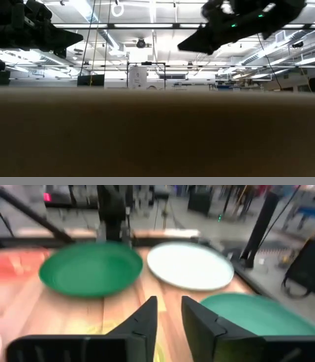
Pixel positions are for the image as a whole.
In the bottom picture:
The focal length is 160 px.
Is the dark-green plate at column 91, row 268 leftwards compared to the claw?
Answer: Yep
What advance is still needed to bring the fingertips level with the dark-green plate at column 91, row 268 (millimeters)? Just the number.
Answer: 318
